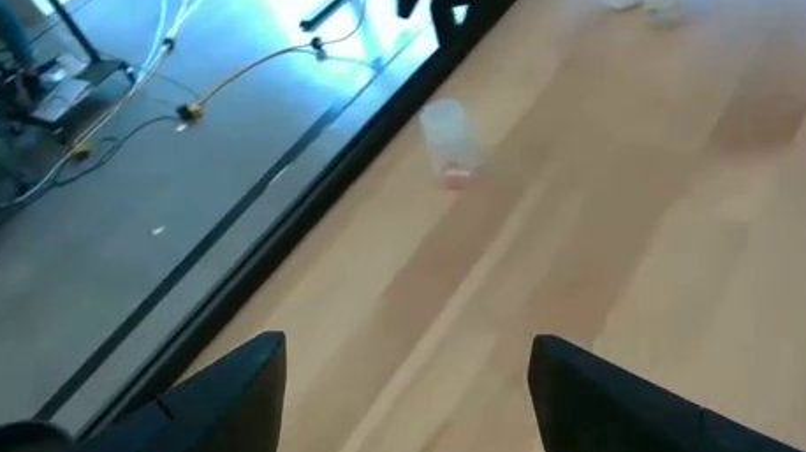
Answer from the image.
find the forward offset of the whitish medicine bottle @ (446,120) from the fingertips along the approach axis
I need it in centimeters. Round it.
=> 33
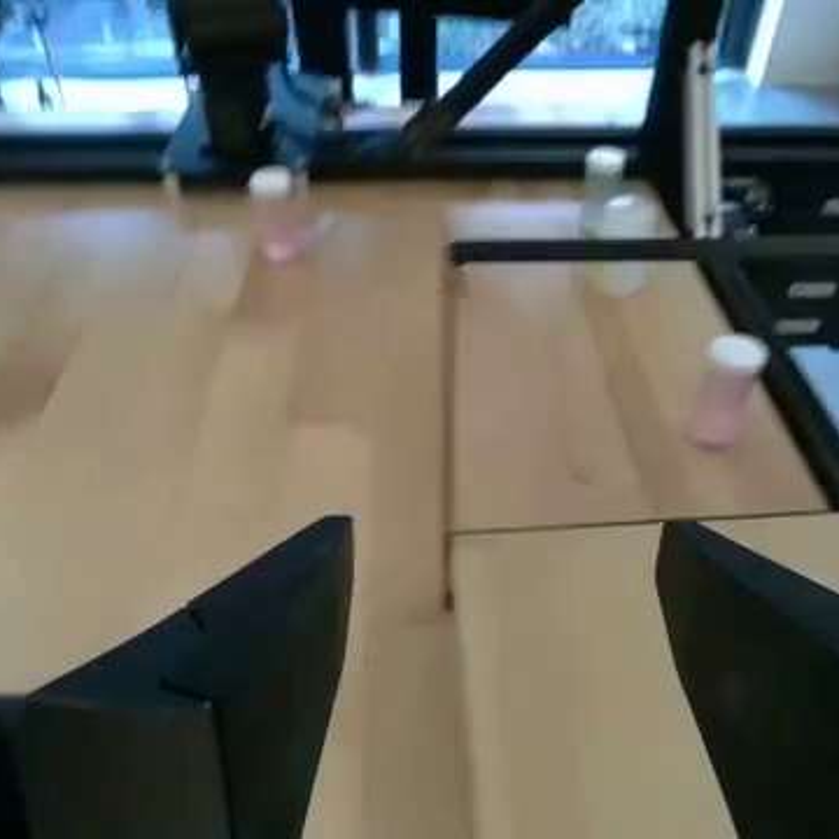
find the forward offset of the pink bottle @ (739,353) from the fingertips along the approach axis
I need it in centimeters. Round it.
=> 28
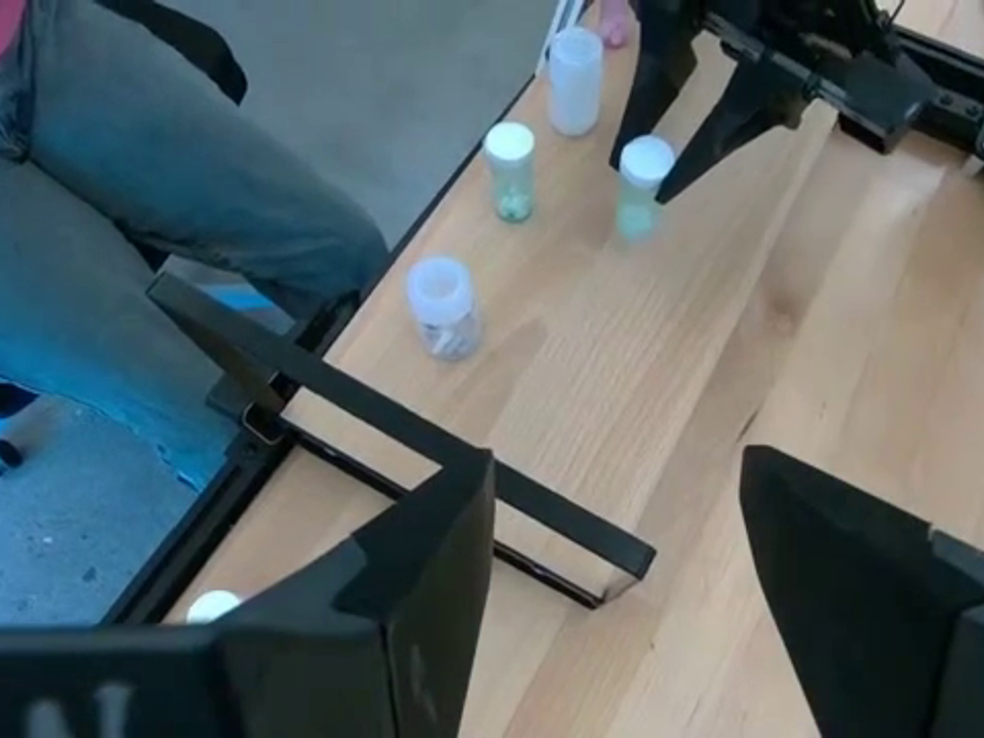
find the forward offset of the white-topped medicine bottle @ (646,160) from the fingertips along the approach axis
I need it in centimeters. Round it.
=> 24
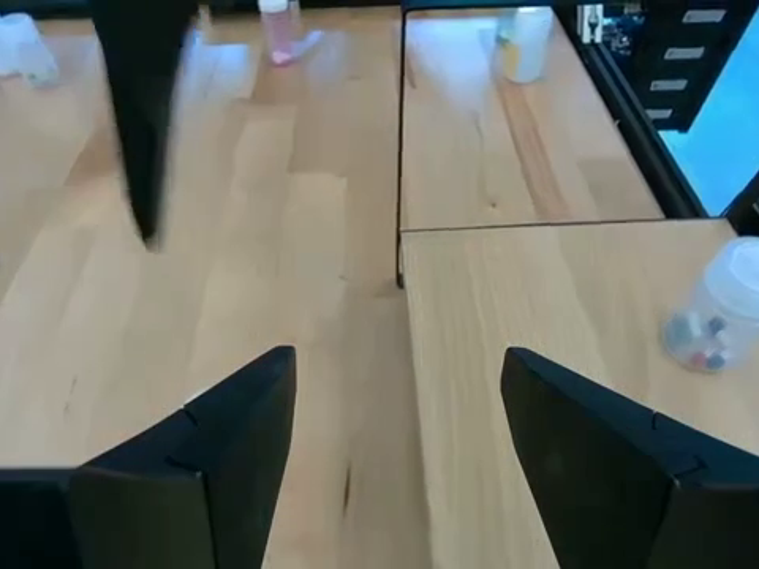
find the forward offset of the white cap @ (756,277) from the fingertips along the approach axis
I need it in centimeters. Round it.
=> 10
